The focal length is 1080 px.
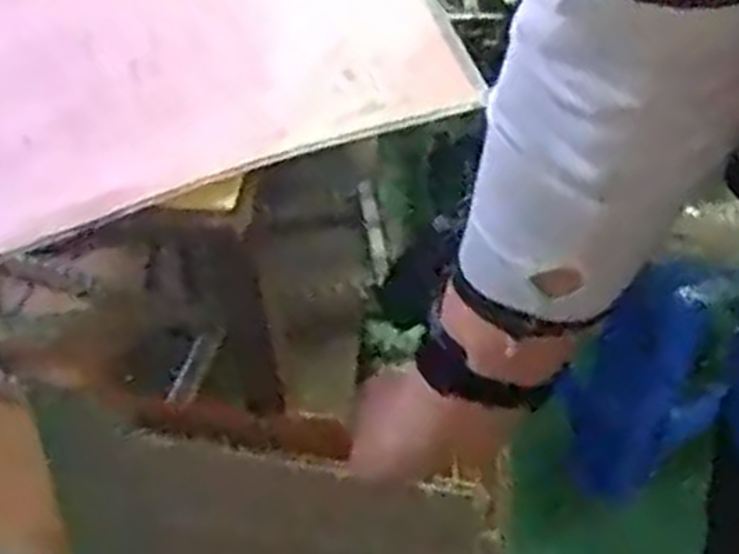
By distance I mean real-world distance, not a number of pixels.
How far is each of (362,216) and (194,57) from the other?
5.16 inches

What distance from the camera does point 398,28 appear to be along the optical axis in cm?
61.2

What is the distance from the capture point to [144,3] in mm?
614

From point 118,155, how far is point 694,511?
80.8 centimetres

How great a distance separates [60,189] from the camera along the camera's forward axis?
549 millimetres

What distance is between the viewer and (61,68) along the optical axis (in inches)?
23.30

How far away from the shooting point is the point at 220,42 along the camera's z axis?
605 mm

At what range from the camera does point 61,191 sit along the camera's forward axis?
0.549m

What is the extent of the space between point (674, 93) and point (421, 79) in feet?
0.811

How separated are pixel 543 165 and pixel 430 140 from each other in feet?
0.562

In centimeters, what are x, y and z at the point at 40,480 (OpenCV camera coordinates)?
(-36.6, 22.5, 122.5)

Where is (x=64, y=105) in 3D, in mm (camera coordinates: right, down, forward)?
(-166, -93, 583)

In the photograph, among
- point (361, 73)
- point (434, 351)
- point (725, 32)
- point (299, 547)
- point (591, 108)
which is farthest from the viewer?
point (299, 547)

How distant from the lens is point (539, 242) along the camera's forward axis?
0.445 meters

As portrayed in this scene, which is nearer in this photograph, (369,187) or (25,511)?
(369,187)

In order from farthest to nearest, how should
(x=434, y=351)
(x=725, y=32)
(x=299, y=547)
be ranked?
1. (x=299, y=547)
2. (x=434, y=351)
3. (x=725, y=32)

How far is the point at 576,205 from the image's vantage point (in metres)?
0.422

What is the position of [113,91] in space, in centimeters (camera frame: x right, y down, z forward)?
(-13.9, -10.1, 58.5)

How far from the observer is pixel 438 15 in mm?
617

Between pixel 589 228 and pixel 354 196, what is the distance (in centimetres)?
17.8

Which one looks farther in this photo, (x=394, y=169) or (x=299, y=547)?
(x=299, y=547)

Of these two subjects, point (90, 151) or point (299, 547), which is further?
point (299, 547)

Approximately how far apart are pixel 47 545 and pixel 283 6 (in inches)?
32.76
